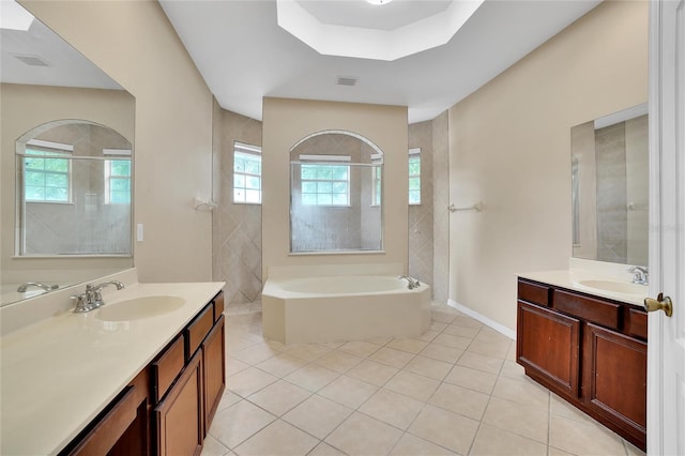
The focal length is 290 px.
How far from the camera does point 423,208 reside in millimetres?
4402

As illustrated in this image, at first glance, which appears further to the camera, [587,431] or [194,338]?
[587,431]

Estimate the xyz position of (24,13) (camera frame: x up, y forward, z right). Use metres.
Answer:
(0.78, 1.04, -1.16)

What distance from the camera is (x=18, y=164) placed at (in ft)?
3.28

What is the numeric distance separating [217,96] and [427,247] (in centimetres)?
356

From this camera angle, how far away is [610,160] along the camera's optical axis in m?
2.01

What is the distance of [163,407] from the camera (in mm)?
966

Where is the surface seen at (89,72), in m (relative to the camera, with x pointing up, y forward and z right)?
(0.74, 1.35, -1.20)

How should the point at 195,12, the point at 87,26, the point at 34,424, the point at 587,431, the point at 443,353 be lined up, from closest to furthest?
the point at 34,424, the point at 87,26, the point at 587,431, the point at 195,12, the point at 443,353

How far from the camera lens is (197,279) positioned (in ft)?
9.41

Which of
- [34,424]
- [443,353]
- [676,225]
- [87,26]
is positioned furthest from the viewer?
[443,353]

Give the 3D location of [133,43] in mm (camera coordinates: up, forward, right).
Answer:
(1106, 1709, -1254)

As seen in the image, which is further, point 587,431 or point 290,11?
point 290,11

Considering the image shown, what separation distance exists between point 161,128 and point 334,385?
87.4 inches

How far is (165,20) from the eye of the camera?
2.12 metres

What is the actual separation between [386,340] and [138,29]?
3089 mm

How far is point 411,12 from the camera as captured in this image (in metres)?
2.40

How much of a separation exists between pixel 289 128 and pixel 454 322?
10.0ft

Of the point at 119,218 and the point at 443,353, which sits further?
the point at 443,353

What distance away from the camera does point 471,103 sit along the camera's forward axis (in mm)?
3486

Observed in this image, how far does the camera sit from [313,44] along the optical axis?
8.14 ft

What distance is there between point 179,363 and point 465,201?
3.45 m

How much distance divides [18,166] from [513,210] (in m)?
3.40
